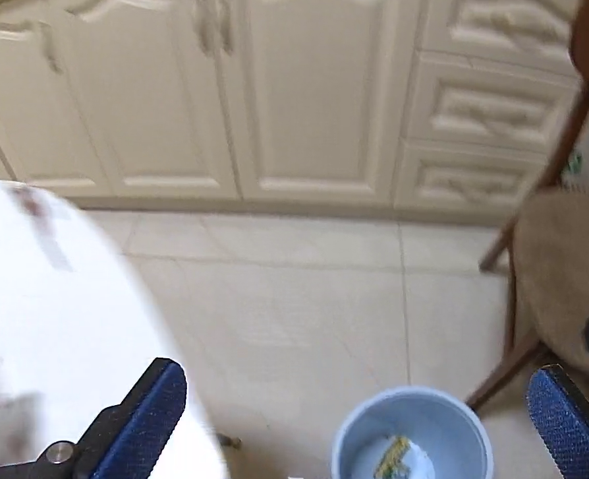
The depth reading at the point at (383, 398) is 794 mm.
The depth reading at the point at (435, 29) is 793 mm.
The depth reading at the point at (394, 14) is 782 mm.
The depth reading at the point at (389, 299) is 1077 mm.
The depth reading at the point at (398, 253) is 1171 mm.
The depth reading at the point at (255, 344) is 1008 mm.
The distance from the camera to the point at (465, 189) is 1137 mm.
